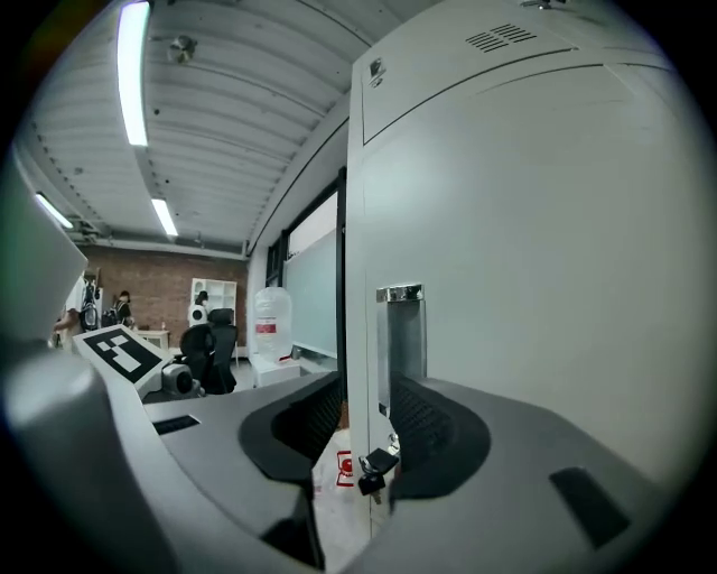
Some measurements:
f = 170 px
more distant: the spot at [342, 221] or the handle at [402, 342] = The spot at [342, 221].
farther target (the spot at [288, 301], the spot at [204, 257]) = The spot at [204, 257].
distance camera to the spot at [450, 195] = 10.1 cm.
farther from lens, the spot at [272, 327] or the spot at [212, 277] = The spot at [212, 277].
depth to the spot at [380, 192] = 15.0 cm.
